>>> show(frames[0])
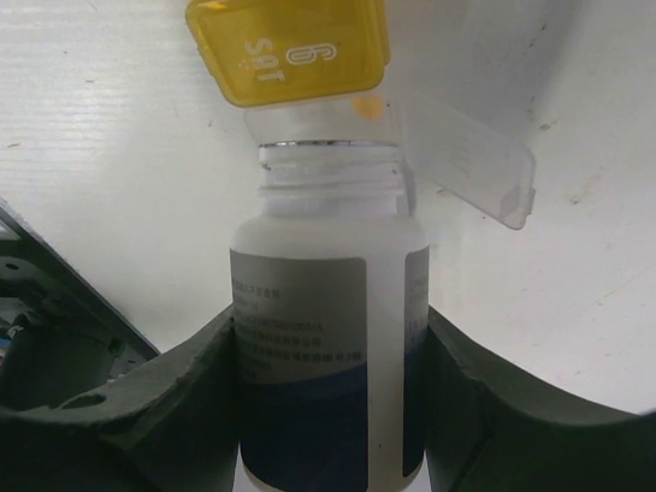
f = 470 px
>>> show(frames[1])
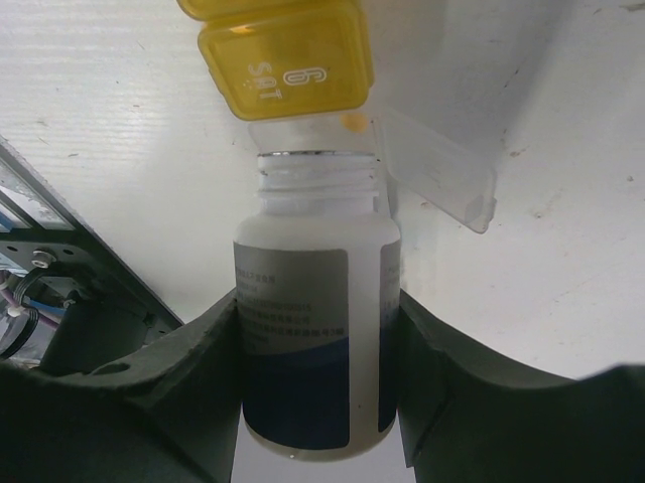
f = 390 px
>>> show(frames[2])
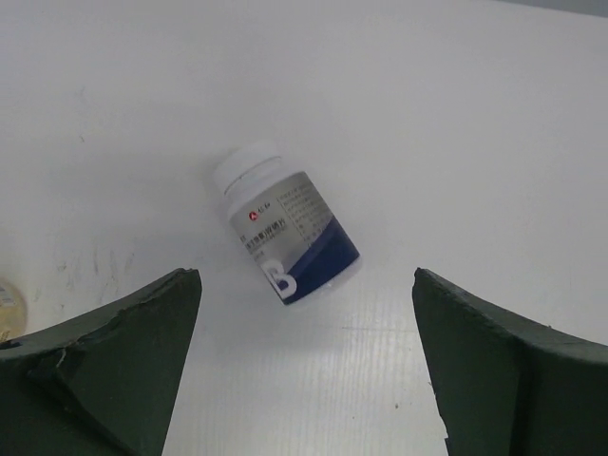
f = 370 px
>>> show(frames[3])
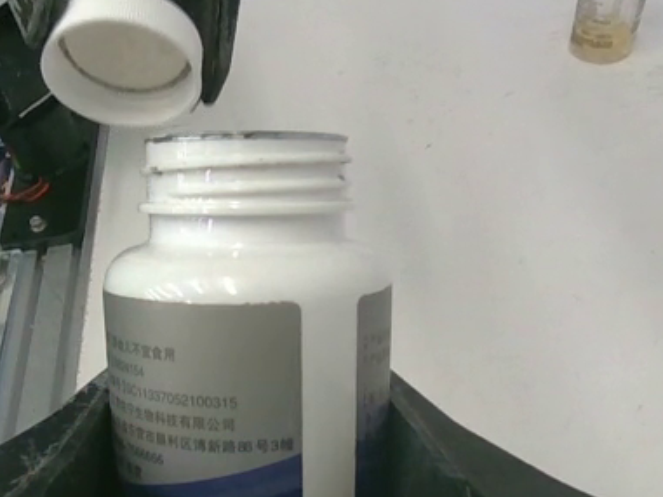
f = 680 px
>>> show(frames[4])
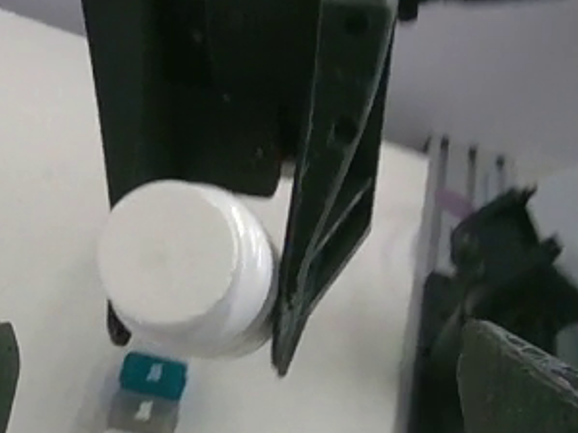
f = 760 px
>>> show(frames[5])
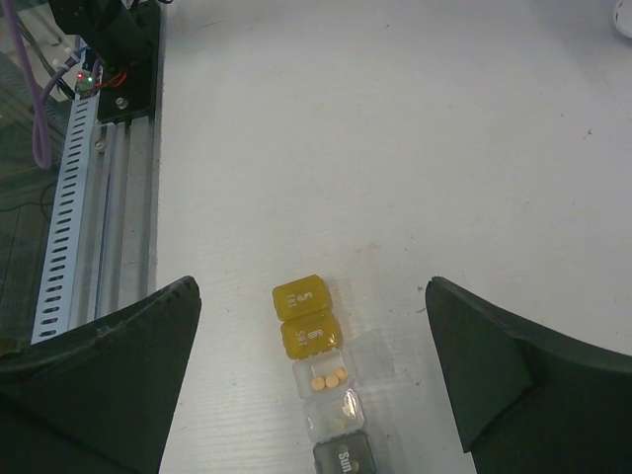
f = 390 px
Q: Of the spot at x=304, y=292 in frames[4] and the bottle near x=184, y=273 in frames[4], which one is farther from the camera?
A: spot at x=304, y=292 in frames[4]
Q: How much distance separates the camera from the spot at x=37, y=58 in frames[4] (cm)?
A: 69.1
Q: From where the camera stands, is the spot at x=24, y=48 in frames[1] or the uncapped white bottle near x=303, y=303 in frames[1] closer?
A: uncapped white bottle near x=303, y=303 in frames[1]
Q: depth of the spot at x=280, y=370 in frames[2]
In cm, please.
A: 23.7
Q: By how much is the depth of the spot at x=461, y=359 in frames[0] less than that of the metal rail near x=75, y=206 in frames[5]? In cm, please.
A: 32.0
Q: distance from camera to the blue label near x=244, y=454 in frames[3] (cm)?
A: 9.8
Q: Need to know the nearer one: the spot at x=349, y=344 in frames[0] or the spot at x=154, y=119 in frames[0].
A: spot at x=349, y=344 in frames[0]
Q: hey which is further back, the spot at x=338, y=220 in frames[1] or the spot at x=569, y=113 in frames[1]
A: spot at x=569, y=113 in frames[1]
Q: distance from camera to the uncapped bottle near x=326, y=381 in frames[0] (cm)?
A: 10.2
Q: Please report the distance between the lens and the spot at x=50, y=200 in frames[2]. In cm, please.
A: 23.6
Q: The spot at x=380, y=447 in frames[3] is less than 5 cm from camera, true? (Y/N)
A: N
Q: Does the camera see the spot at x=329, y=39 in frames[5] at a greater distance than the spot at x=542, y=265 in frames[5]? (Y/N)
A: Y
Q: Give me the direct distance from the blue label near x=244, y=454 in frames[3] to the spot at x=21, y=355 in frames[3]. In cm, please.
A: 41.3
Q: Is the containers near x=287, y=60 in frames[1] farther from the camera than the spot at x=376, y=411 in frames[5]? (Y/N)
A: N
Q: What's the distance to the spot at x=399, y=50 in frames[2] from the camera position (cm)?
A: 27.6
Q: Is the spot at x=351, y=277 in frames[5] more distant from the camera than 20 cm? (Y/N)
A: Y
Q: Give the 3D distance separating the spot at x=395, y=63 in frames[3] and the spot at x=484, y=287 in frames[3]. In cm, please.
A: 27.0
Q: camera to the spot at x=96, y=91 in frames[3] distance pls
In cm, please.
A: 17.2
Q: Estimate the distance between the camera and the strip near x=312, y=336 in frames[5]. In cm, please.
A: 28.5
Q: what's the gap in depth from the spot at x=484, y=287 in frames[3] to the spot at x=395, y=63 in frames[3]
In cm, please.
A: 18.3
